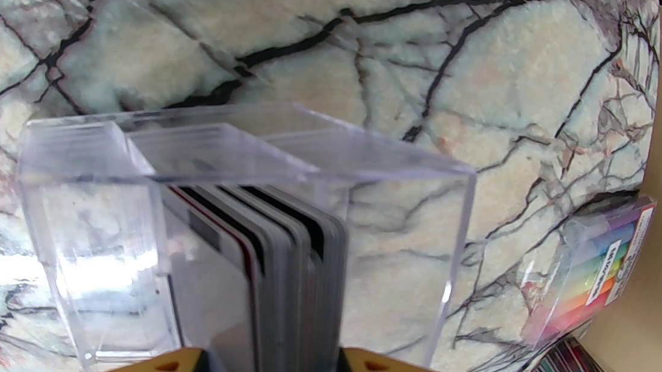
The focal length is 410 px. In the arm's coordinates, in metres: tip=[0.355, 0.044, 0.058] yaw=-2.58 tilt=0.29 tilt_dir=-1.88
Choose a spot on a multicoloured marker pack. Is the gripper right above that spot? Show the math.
Multicoloured marker pack: pixel (595, 257)
Going straight down, the gripper lands at: (284, 334)
Error right in the image: about 0.218 m
Error up in the image: about -0.059 m (measured parallel to the ground, though from here the point appears above the landing spot)
Image right, in the arm's axes = (cos(yaw), sin(yaw)) = (cos(-2.58), sin(-2.58)) = (-0.846, -0.533)
Image up, in the arm's axes = (-sin(yaw), cos(yaw)) = (0.533, -0.846)
Move = error right * image right + error up * image up = 0.218 * (-0.846, -0.533) + (-0.059) * (0.533, -0.846) = (-0.216, -0.066) m
Target = tip + move = (0.355, 0.044) + (-0.216, -0.066) = (0.139, -0.022) m
Distance to move = sqrt((-0.216)^2 + (-0.066)^2) = 0.226 m
Lined up (within 0.02 m)? 0.226 >= 0.02, so no
